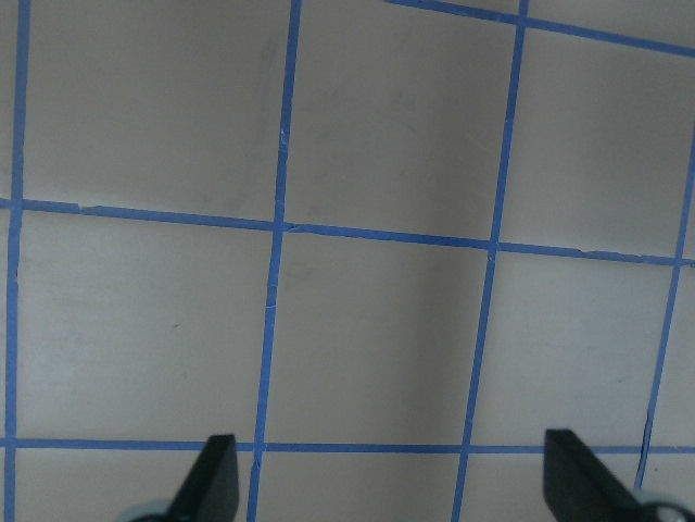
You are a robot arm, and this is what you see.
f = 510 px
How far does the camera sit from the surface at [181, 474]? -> The depth is 0.531 m.
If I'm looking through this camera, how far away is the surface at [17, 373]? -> I'd estimate 0.492 m.
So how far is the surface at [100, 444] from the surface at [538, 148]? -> About 0.554 m, straight-line.
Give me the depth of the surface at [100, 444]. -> Roughly 0.514 m.
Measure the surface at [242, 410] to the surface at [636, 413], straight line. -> Around 0.469 m.
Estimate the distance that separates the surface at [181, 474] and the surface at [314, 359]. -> 0.184 m or so.
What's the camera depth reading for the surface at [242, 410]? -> 0.533 m.
